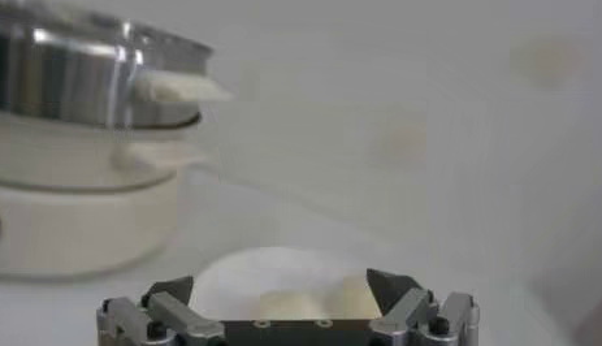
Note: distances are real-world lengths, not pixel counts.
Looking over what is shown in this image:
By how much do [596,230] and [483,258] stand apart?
0.149 meters

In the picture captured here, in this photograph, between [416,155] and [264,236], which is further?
[416,155]

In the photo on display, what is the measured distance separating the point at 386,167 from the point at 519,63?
22.4 cm

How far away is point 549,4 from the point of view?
23.38 inches

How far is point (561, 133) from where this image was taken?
2.010 feet

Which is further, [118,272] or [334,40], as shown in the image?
[334,40]

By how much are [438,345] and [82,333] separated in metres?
0.260

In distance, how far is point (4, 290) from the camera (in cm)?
28.8

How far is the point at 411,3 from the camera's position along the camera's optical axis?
625 mm

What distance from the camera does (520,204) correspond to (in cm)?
63.6

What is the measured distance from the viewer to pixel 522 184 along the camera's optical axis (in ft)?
2.071

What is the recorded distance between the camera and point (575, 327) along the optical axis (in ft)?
2.118

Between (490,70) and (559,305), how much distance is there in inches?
13.84

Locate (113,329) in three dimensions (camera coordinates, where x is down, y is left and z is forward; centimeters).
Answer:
(6.1, 7.3, 16.0)

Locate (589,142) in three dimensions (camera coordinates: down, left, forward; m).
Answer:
(-0.041, -0.386, 0.608)

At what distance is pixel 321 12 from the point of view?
25.61 inches

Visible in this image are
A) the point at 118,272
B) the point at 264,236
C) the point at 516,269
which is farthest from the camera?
the point at 516,269
